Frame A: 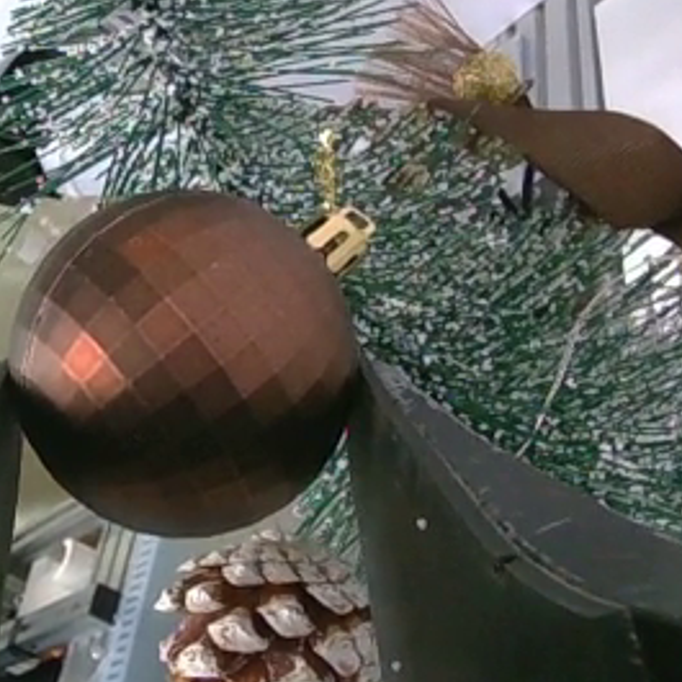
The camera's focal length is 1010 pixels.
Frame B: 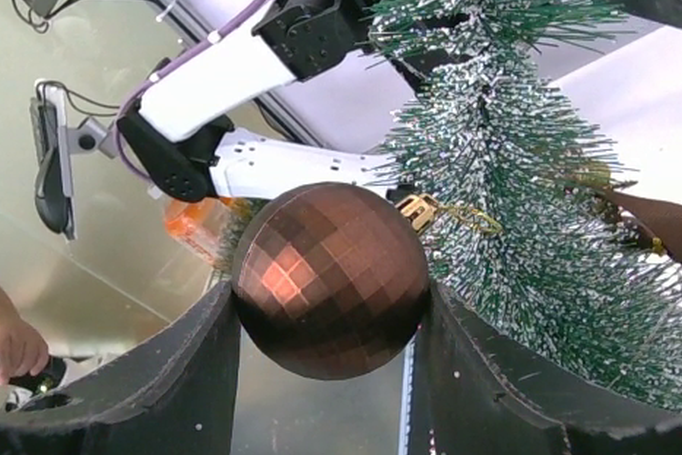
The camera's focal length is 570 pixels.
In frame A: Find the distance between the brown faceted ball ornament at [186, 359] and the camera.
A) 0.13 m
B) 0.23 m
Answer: A
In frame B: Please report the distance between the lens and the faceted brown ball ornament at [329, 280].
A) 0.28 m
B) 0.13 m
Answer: B
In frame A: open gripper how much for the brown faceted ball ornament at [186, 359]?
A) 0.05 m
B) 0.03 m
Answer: A
